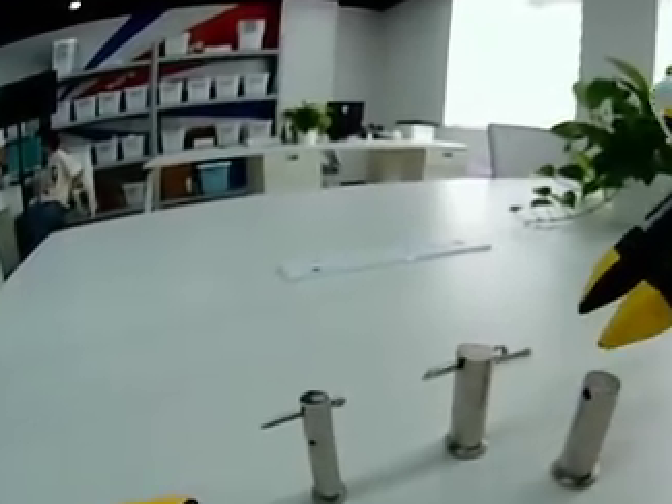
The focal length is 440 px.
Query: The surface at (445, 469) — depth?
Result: 0.21 metres
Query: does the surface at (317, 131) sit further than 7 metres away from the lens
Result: No
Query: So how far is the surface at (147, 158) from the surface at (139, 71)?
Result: 1.16 metres
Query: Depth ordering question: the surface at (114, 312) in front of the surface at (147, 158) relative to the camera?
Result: Yes
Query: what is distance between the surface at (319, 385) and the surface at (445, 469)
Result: 0.12 metres
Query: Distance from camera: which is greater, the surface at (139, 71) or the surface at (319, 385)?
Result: The surface at (139, 71)
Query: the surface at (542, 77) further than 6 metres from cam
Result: No
